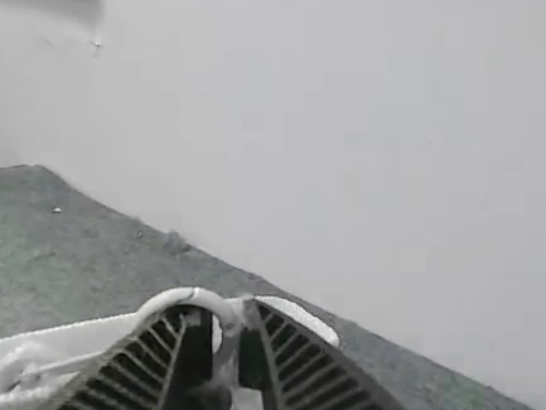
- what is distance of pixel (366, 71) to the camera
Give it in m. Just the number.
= 0.472
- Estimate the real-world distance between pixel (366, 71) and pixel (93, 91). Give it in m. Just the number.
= 0.322
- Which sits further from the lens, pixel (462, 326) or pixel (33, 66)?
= pixel (33, 66)
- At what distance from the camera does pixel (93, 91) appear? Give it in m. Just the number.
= 0.634
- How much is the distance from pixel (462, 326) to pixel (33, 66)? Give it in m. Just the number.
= 0.550
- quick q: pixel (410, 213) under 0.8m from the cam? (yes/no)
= yes
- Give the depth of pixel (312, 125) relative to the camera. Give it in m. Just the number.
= 0.512
